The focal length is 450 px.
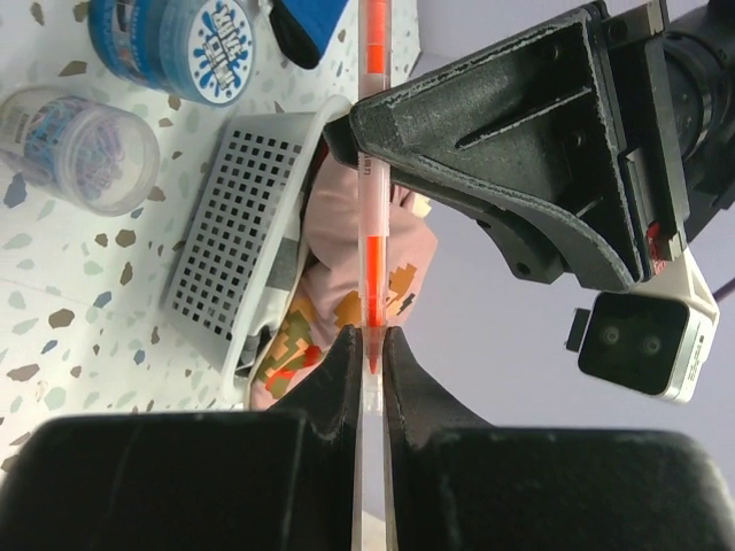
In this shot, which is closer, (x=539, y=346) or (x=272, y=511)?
(x=272, y=511)

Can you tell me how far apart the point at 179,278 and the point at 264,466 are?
1.288 ft

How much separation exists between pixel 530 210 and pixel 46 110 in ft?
0.793

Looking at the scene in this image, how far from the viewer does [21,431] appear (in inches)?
12.29

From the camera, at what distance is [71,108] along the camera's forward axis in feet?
0.759

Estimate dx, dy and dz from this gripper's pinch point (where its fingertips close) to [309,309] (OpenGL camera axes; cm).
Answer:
(-5.3, -0.4, -22.1)

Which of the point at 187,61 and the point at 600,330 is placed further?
the point at 187,61

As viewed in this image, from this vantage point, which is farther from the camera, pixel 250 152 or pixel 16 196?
pixel 250 152

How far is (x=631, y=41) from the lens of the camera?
0.139 meters

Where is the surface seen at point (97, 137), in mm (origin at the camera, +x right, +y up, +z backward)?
(-143, 75, -229)

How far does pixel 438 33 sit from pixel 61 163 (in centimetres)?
72.9

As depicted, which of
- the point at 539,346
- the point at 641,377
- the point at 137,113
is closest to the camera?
the point at 641,377

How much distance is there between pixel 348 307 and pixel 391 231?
7.0 centimetres

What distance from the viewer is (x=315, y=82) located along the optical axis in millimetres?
510

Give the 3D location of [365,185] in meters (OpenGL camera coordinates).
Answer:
(-0.003, 0.030, -0.138)

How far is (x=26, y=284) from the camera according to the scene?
0.278m

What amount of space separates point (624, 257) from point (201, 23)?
24.1 cm

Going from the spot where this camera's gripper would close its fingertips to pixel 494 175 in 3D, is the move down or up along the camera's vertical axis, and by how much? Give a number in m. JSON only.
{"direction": "up", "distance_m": 0.053}

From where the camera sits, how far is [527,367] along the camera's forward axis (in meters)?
0.662

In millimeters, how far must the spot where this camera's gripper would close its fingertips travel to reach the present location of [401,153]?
59

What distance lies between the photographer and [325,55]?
0.512 m

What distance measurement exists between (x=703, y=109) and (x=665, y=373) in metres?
0.108

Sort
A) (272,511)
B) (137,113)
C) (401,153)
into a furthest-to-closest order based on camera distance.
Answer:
(137,113), (401,153), (272,511)

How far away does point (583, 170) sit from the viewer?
16.1 cm

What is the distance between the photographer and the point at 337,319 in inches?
14.37

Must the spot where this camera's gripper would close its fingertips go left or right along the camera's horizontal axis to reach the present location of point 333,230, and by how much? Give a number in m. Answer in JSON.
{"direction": "left", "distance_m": 0.031}

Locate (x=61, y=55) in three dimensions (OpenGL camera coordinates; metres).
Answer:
(-0.176, 0.127, -0.250)
